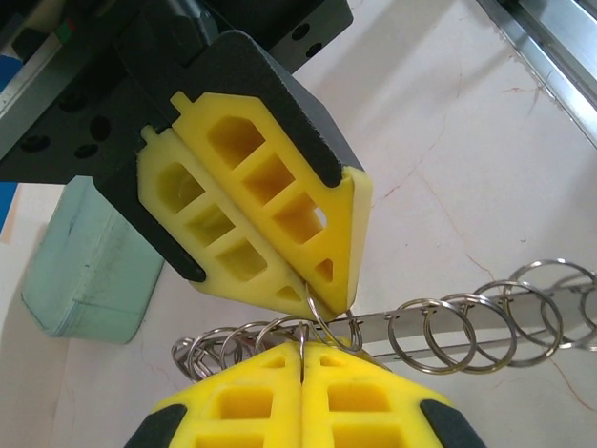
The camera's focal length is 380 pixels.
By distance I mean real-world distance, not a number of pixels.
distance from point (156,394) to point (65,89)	39.0cm
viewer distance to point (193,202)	8.9cm
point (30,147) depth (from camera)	9.4cm
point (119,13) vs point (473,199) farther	point (473,199)
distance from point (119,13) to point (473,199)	22.6cm
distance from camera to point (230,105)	7.9cm
